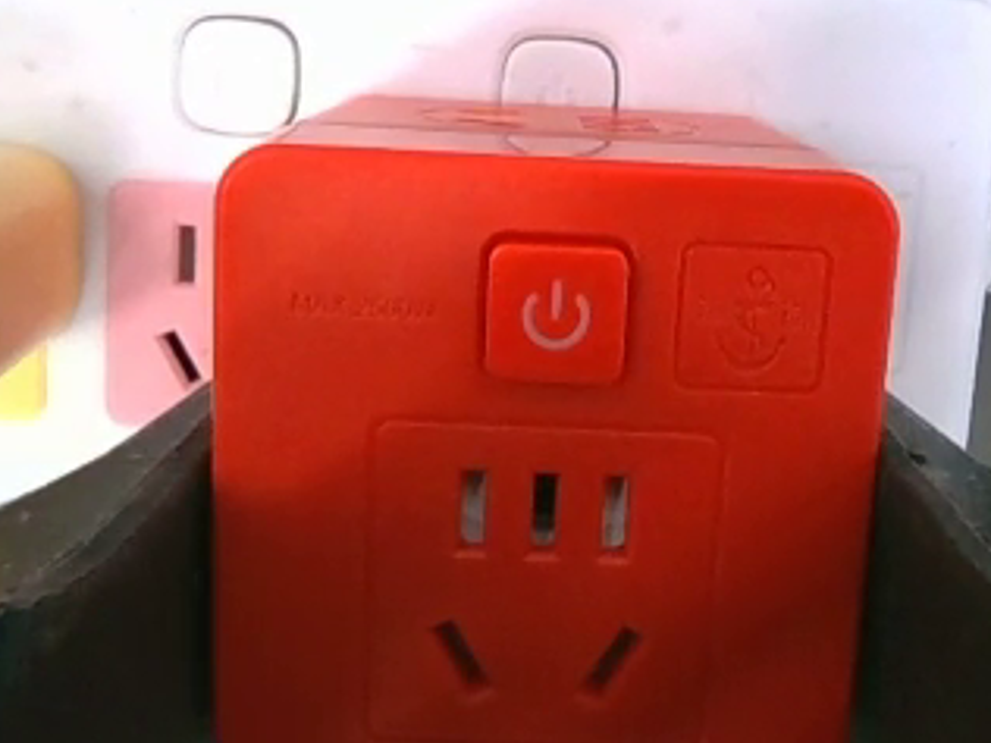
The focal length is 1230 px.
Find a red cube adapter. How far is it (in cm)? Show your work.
Position in the image: (550, 393)
Edge pixels: (216, 432), (877, 458)
Span in pixels = sqrt((877 - 216)^2 + (458 - 432)^2) = 662 px
True span: about 5.8 cm
Distance = focal length * true span / span in pixels = 1230 * 5.8 / 662 = 10.8 cm
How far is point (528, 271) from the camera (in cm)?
10.5
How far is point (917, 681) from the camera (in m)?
0.103
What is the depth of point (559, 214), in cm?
10.6
